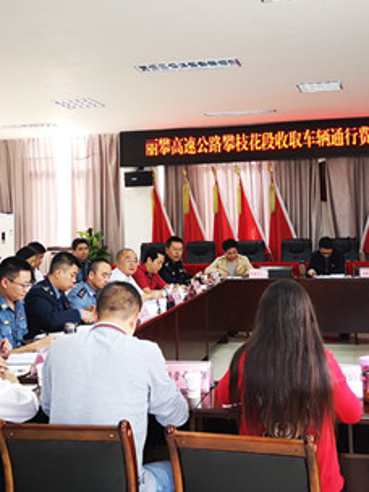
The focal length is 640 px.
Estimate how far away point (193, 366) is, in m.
2.934
